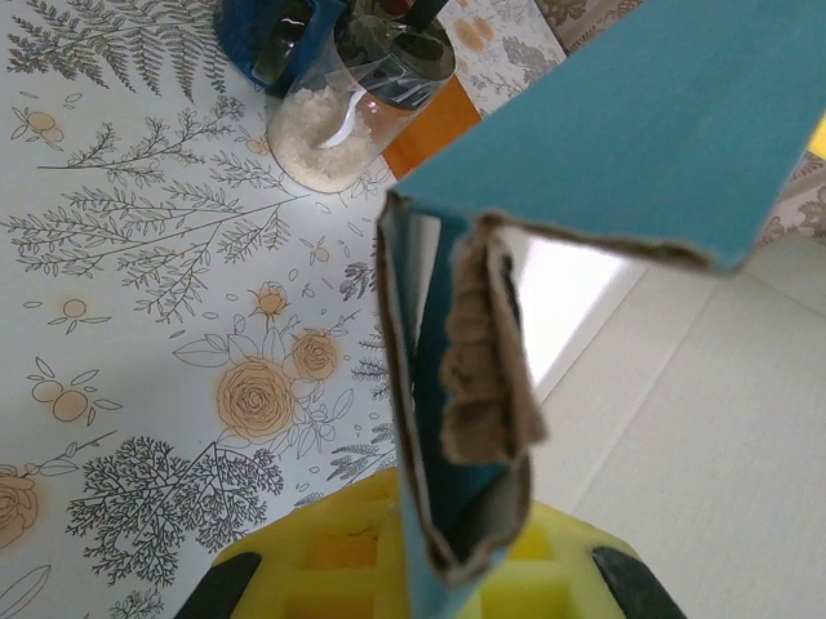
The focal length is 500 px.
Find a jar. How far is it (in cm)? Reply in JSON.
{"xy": [377, 71], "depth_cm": 24.1}
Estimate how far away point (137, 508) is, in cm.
20.4
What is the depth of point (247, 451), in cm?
23.9
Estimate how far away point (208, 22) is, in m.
0.317
